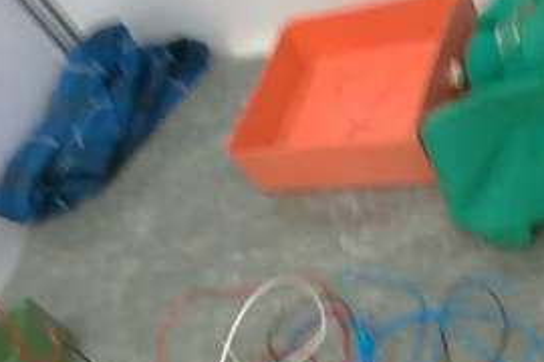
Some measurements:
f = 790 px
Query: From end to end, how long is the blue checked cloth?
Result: 10.3 inches
